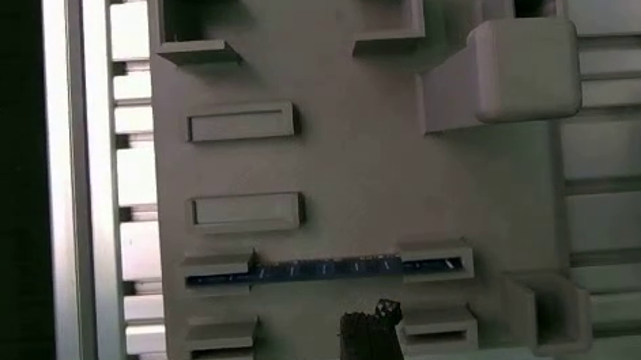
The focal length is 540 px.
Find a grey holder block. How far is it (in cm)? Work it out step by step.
Pixel: (546, 309)
Opposite edges: (507, 315), (590, 311)
Size in the image = √((590 − 507)² + (315 − 311)²) = 83 px
Real size ≈ 3.9 cm
Distance = focal length × real size ÷ size in the image = 540 × 3.9 ÷ 83 = 25.4 cm
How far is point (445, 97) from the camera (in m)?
0.221
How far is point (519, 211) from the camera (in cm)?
28.9
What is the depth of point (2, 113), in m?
1.096
